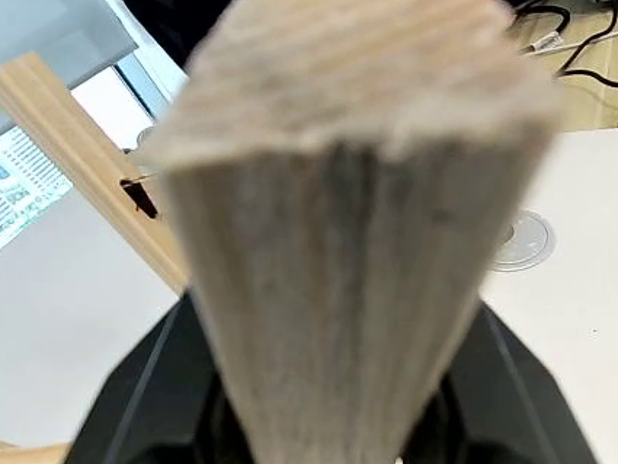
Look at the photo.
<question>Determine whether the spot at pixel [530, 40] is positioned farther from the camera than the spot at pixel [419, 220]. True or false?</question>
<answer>True</answer>
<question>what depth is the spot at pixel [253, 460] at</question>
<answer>I'd estimate 7.4 cm.</answer>
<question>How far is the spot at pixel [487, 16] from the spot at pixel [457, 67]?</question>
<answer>Somewhere around 1.1 cm.</answer>
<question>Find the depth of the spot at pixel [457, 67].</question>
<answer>Somewhere near 4.5 cm.</answer>
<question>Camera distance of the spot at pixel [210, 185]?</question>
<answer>About 4.4 cm.</answer>
